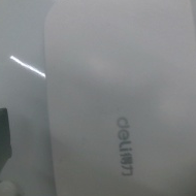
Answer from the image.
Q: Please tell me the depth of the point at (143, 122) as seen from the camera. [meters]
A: About 0.105 meters.
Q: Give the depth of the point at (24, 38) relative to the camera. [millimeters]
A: About 121 millimeters.
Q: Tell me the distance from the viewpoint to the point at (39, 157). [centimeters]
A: About 12.0 centimeters.
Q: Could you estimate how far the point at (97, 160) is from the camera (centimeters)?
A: About 10.8 centimeters.
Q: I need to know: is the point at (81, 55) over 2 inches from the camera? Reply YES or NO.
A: YES.
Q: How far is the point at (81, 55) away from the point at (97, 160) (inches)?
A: About 2.0 inches.
